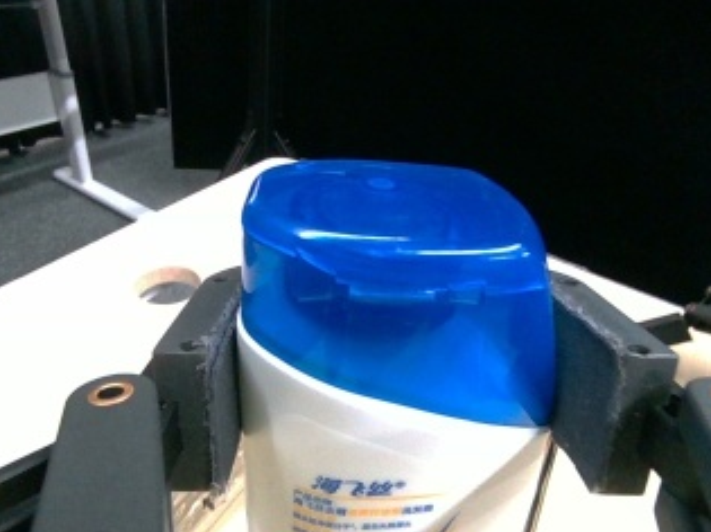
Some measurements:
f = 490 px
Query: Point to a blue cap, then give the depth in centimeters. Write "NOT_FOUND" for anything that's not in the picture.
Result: (398, 278), 6.8 cm
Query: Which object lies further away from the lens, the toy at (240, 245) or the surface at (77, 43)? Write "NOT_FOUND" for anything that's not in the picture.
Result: NOT_FOUND
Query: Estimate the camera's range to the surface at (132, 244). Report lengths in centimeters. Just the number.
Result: 40.6
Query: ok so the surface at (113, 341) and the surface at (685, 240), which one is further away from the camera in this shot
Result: surface at (685, 240)
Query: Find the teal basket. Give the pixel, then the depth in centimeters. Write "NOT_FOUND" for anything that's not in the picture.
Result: NOT_FOUND
